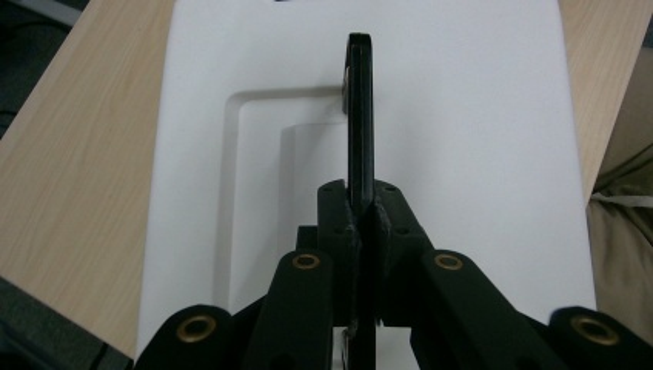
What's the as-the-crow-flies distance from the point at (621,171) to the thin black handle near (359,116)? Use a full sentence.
A straight line from the point at (621,171) to the thin black handle near (359,116) would be 18.7 inches long.
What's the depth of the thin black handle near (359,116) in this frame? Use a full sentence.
From the lens, the thin black handle near (359,116) is about 4.1 inches away.
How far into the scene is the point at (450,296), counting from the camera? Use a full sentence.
The estimated depth of the point at (450,296) from the camera is 2.5 inches.
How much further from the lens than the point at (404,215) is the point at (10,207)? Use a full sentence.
Relative to the camera, the point at (10,207) is deeper than the point at (404,215) by 11.4 inches.
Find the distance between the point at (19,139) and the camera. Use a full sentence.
The depth of the point at (19,139) is 15.6 inches.
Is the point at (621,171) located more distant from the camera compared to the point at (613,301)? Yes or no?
Yes
